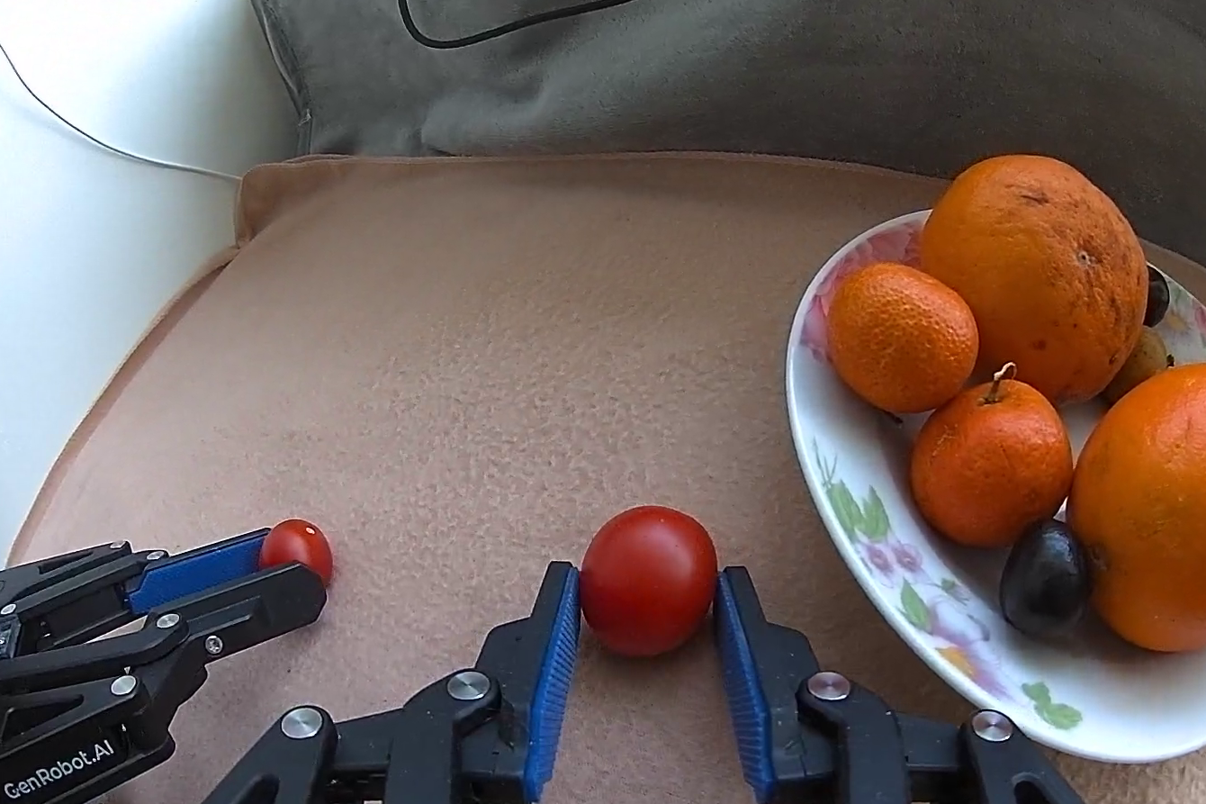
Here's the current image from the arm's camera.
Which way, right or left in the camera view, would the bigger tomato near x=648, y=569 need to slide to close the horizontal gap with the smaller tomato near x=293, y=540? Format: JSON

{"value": "left"}

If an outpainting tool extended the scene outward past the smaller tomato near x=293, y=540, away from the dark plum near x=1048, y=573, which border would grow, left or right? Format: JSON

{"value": "left"}

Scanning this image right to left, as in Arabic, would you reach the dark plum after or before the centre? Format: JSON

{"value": "before"}

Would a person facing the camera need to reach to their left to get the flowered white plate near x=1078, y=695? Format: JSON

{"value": "yes"}

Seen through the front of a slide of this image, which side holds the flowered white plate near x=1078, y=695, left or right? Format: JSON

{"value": "right"}

